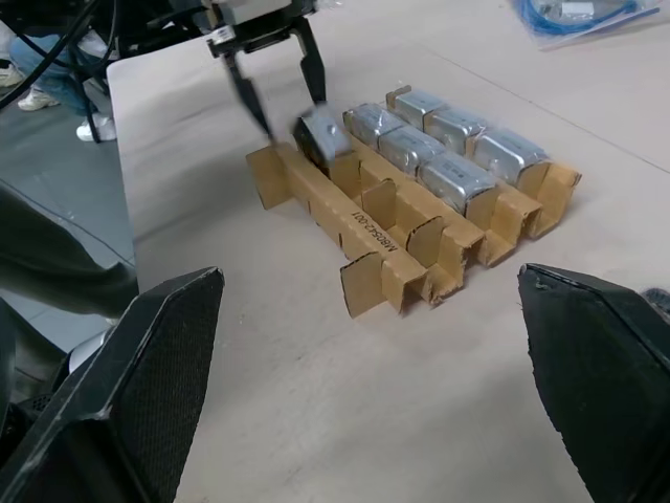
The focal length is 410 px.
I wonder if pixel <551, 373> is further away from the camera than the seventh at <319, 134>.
no
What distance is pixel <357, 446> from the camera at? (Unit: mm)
about 202 millimetres
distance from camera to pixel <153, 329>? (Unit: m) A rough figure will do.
about 0.07 metres
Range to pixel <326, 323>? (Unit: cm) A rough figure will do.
about 25 centimetres
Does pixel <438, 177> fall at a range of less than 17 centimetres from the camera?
no
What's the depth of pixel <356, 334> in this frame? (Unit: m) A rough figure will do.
about 0.25 metres
